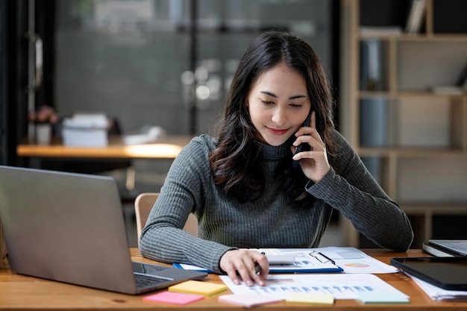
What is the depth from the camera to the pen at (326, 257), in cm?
214.6
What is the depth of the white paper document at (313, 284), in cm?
193.6
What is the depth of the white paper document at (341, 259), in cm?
215.0
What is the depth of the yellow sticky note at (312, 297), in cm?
183.7
